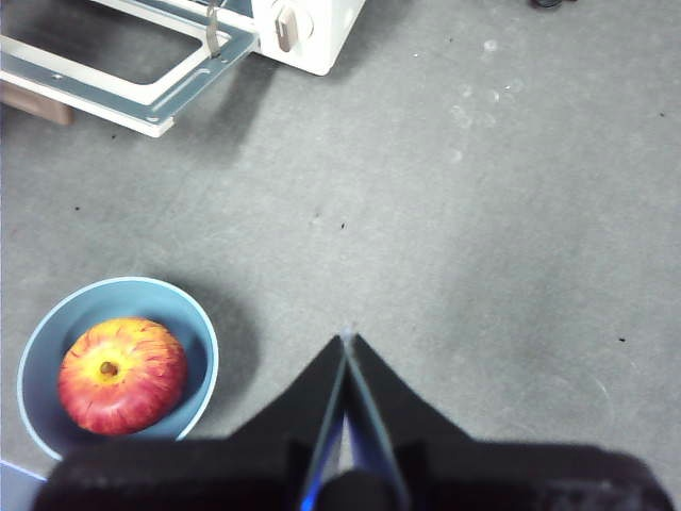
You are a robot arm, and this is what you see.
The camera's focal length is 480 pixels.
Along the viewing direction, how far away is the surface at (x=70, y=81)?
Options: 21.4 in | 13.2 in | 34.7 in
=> 13.2 in
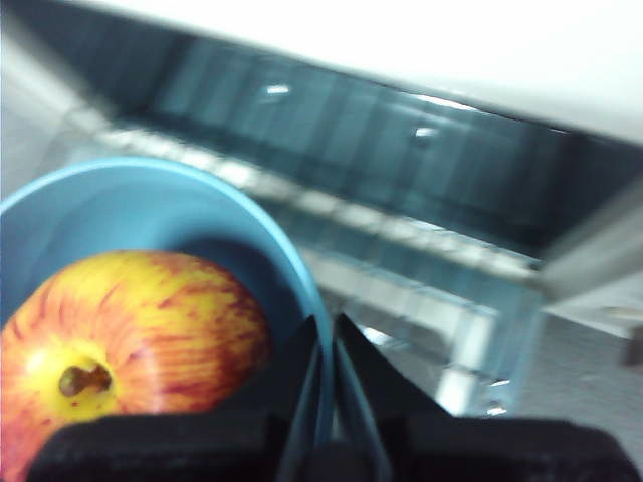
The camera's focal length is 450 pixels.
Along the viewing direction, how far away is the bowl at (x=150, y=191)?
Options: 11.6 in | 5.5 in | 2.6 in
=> 5.5 in
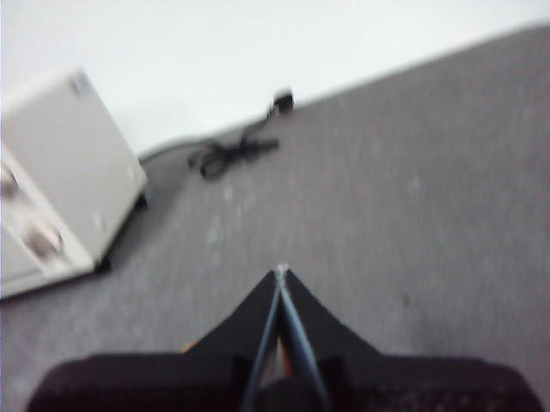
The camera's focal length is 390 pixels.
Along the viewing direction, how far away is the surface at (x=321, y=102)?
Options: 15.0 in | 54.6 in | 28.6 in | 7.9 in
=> 28.6 in
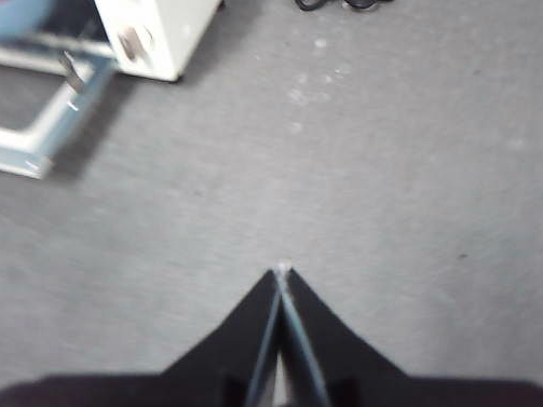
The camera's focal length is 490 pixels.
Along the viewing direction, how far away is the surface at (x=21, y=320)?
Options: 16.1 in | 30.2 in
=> 16.1 in
